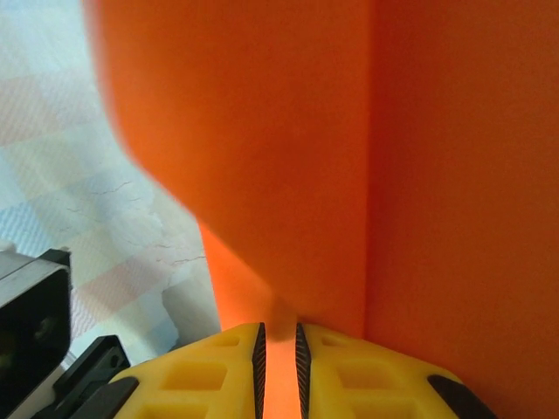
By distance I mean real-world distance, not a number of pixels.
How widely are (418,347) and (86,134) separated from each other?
12.7cm

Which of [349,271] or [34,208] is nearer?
[349,271]

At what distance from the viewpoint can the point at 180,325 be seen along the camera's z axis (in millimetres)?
153

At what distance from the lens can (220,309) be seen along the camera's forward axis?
0.360 ft

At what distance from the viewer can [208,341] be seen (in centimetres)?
7.8

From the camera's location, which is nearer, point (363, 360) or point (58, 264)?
point (363, 360)

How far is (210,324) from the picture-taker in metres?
0.132

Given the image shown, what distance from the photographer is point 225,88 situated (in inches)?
2.82

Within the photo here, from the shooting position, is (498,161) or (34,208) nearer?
(498,161)

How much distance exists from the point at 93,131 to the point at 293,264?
0.090 metres

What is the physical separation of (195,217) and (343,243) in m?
0.045

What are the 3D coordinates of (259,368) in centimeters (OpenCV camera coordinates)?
(-0.4, 3.8, 8.3)

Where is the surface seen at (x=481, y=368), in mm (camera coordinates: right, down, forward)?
(37, 28, 61)

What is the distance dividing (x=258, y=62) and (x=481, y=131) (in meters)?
0.040

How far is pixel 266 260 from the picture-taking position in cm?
8.5

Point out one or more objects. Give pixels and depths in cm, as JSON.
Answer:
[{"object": "paper plane", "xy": [306, 157], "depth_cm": 6.7}]

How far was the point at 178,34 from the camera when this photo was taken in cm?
7.3

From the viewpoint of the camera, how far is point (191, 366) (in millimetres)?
69
